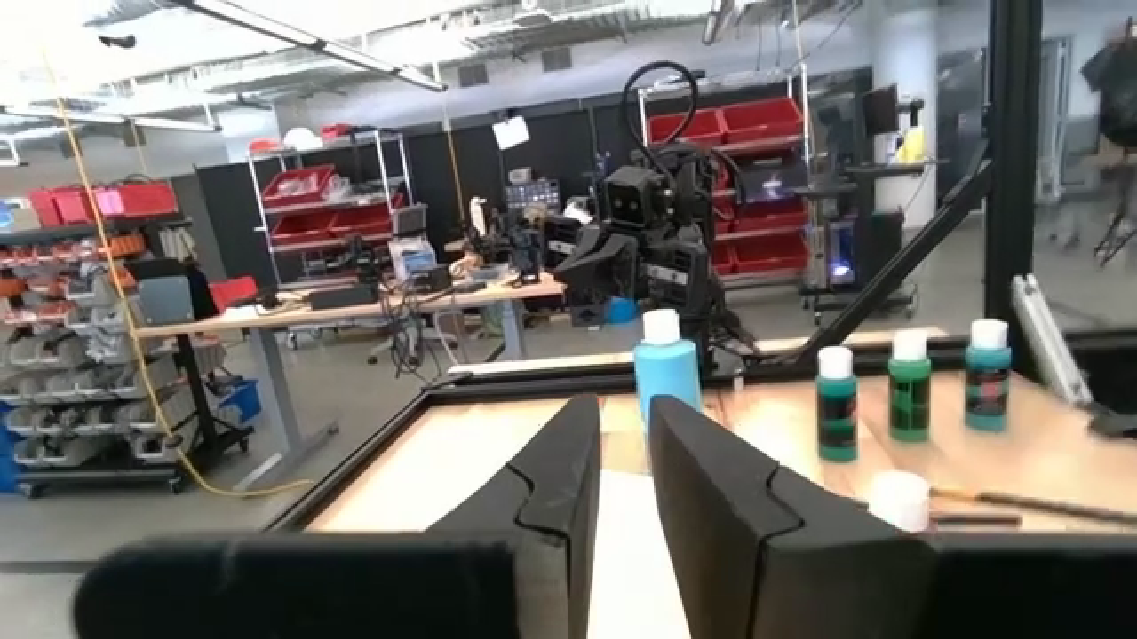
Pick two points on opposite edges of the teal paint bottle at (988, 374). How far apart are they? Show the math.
True span ≈ 10.3 cm
Edges: (988, 320), (988, 430)
Span in the image = 430 - 320 = 110 px
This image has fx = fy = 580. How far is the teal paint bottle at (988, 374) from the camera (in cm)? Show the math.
Distance from the camera = focal length × true span / span in the image = 580 × 10.3 / 110 = 54.3 cm
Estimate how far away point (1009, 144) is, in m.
0.606
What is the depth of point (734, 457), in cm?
7.7
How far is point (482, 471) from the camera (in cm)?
58.7
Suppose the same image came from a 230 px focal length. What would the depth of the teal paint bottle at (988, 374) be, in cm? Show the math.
Distance from the camera = focal length × true span / span in the image = 230 × 10.3 / 110 = 21.5 cm
